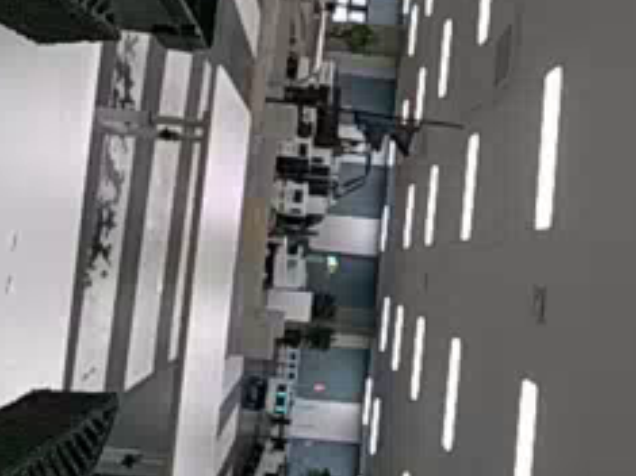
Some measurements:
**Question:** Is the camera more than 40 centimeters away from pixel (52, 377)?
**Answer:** yep

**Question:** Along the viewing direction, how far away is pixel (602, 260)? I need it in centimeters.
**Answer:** 350.0 centimeters

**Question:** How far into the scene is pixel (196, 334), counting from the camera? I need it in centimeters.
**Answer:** 139.4 centimeters

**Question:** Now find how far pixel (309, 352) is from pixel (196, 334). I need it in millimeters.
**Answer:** 11066 millimeters

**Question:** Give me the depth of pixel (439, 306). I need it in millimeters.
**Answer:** 7968 millimeters

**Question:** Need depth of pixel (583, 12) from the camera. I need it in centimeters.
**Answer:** 415.2 centimeters

